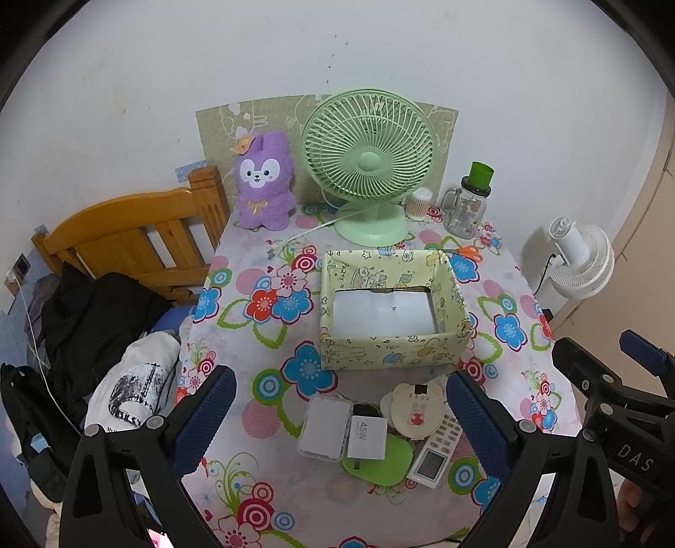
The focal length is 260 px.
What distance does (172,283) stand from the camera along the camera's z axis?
777 millimetres

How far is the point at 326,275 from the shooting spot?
363mm

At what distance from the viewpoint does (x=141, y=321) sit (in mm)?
653

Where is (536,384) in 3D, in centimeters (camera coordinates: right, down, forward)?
(35.4, 16.2, 34.7)

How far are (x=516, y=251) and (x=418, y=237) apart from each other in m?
0.56

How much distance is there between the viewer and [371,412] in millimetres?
334

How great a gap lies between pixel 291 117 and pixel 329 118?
217mm

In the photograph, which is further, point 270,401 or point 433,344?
point 270,401

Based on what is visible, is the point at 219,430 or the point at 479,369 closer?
the point at 219,430

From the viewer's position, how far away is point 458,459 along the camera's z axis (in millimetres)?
286

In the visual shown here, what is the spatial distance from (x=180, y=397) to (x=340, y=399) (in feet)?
0.84

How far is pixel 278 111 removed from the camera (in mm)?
445

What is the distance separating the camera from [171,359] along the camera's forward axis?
1.773 feet

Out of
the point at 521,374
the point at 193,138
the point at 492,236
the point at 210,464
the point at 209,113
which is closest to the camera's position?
the point at 210,464

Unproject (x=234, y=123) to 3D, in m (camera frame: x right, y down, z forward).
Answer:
(-0.235, -0.382, 0.451)

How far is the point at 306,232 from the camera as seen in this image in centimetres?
57.0

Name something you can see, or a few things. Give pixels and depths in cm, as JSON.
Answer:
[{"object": "green fan", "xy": [369, 165], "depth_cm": 35.6}, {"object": "purple plush", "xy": [264, 185], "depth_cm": 49.6}, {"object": "green flat lid", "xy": [379, 459], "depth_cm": 26.9}, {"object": "empty yellow cartoon-print box", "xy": [392, 312], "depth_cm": 43.4}, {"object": "flowered table", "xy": [252, 337], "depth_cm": 40.5}, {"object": "white remote", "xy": [436, 451], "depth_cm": 28.1}]

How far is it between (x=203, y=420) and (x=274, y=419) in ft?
0.93
